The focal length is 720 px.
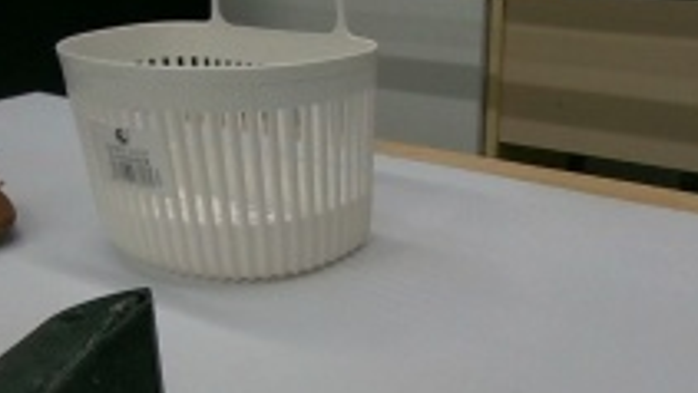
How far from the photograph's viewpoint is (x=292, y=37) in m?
0.410

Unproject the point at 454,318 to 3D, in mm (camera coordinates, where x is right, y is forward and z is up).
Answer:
(46, 305, -53)

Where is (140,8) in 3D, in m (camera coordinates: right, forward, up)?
(-0.440, 1.639, 0.399)

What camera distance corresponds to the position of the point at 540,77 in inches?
59.26

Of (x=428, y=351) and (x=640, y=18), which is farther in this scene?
(x=640, y=18)

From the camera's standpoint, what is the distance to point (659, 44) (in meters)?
1.345

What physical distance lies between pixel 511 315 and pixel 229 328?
12.1 centimetres

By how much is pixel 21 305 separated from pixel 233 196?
10.8 cm

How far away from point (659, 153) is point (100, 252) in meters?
1.288

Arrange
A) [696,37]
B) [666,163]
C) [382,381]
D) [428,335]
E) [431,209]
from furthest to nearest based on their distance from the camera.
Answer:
[666,163] > [696,37] > [431,209] > [428,335] > [382,381]

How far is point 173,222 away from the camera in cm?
33.7

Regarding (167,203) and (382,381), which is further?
(167,203)

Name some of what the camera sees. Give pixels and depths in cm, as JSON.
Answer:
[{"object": "white slotted plastic basket", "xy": [226, 160], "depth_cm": 32.4}]

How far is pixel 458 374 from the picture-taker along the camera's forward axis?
0.872ft

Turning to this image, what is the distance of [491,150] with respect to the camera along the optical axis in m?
1.601

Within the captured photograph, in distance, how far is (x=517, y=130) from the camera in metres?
1.579

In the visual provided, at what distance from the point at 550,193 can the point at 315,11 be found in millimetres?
1369

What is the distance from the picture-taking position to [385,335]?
0.971 feet
